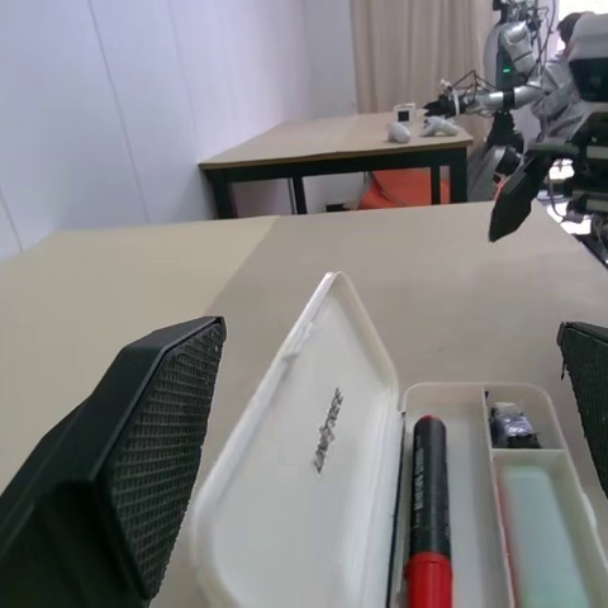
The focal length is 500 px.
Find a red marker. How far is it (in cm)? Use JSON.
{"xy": [430, 537], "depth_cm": 20.8}
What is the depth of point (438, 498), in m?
0.228
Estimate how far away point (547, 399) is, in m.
0.294
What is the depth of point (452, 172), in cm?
124.6
